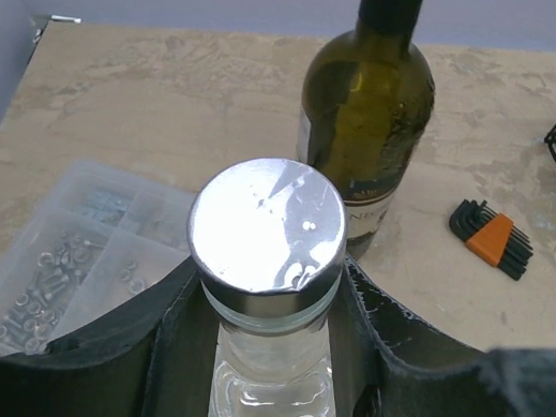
Operator: What's farther from the viewpoint: the bottle seen at <367, 85> or the silver cap?
Robot: bottle
Operator: What's the grasp width for the silver cap, in cm? Just the number.
Robot: 3.4
Operator: I'm wondering how far the bottle seen at <367, 85> is from the silver cap seen at <266, 216>. Report lengths in cm. Just the number.
Robot: 14.9
